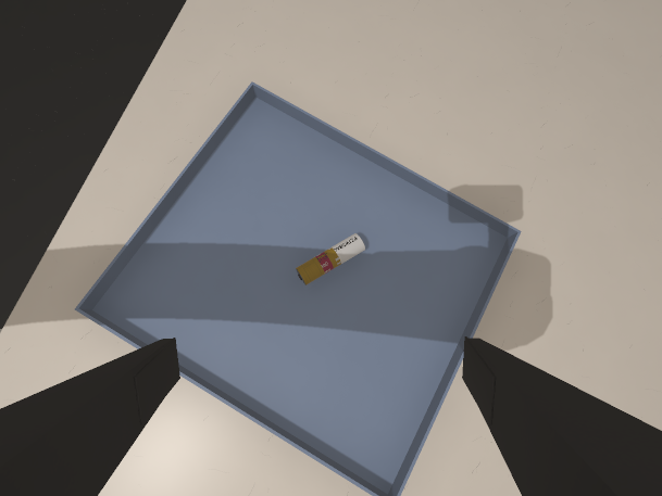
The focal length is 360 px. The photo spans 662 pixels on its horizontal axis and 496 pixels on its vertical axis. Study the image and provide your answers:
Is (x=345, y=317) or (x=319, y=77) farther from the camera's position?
(x=319, y=77)

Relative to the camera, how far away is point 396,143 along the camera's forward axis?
38.1cm

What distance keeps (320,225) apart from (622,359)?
0.315 meters

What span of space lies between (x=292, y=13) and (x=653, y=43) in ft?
1.443

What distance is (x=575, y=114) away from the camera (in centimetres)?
40.4

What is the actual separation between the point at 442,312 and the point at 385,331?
5.8 cm

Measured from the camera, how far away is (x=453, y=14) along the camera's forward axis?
42.9 cm

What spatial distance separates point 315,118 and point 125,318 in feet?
0.837

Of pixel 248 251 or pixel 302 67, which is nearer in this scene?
pixel 248 251

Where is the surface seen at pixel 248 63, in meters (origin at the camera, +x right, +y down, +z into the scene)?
(-0.090, -0.202, 0.395)

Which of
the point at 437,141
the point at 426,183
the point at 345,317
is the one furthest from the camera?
the point at 437,141

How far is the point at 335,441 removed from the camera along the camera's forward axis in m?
0.305

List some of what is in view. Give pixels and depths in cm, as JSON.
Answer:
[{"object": "tray", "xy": [329, 335], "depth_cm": 32.6}, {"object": "battery", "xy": [331, 258], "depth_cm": 32.5}]

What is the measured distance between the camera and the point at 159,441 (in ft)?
0.985

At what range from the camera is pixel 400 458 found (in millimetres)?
304

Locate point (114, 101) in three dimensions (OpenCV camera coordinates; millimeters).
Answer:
(-773, -525, 1301)

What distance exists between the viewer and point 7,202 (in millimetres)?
1189

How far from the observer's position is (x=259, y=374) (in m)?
0.314
